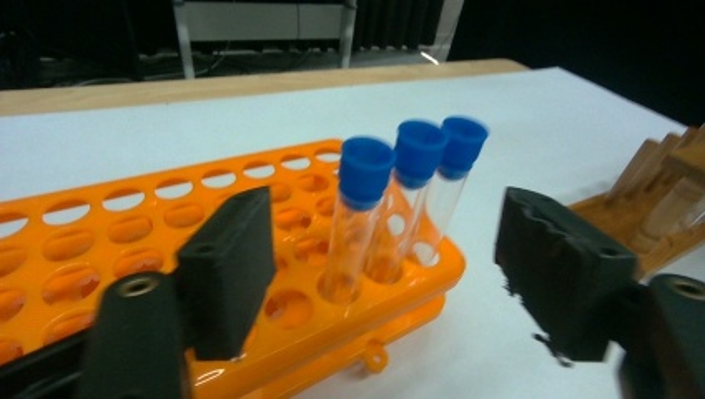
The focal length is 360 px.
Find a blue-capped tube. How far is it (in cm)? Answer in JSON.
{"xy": [368, 153], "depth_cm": 10.8}
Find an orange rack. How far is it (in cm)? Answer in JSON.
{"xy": [97, 233], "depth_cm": 15.4}
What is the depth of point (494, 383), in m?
0.176
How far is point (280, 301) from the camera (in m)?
0.145
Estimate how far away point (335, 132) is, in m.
0.341
